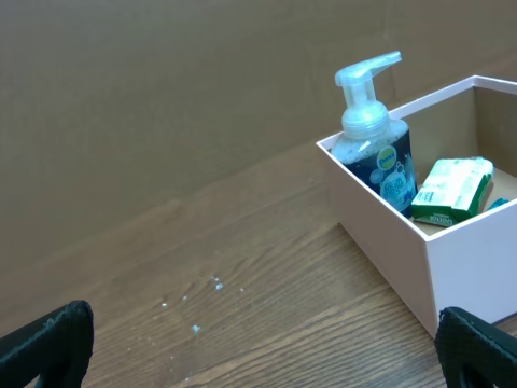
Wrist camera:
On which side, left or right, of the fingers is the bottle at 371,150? right
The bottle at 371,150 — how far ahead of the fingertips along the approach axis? roughly 23.1 cm
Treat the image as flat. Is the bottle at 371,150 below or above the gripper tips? above
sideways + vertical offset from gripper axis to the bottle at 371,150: right: 9.2 cm / down: 3.0 cm
